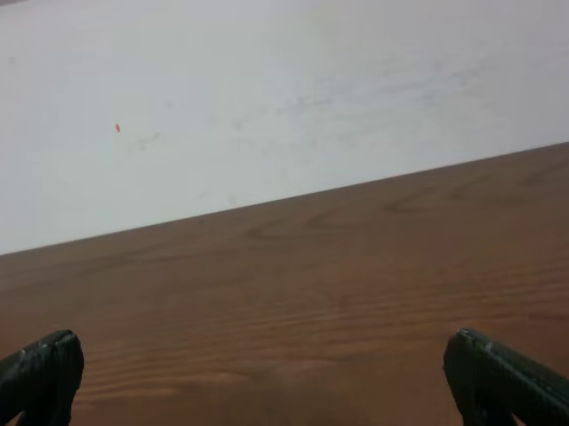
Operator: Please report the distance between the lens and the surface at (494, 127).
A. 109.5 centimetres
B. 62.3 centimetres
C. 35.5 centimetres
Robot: B.
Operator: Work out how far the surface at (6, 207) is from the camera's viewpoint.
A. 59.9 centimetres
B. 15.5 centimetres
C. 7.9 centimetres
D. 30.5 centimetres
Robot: A.
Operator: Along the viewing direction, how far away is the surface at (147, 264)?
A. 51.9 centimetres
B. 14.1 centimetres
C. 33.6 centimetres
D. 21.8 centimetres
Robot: A.
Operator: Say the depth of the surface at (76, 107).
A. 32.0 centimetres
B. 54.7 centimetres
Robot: B.
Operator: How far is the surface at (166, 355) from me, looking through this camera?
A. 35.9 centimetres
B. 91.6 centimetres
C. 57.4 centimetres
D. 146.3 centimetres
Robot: A.
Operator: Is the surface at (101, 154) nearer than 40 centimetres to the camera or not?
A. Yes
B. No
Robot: B.
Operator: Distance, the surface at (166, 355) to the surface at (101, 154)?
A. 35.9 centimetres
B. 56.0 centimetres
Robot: A.
